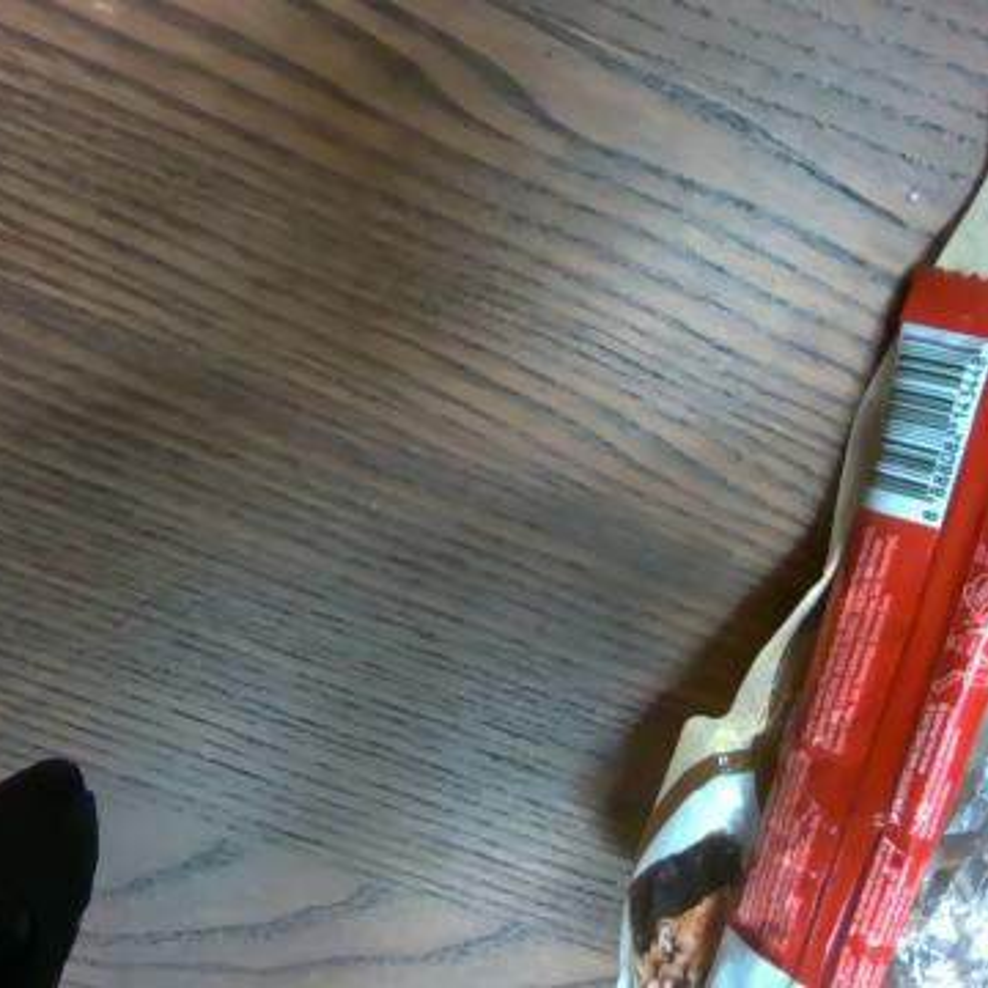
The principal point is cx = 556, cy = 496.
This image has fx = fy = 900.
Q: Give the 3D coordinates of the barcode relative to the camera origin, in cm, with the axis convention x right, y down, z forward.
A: (6.6, -2.3, 14.9)
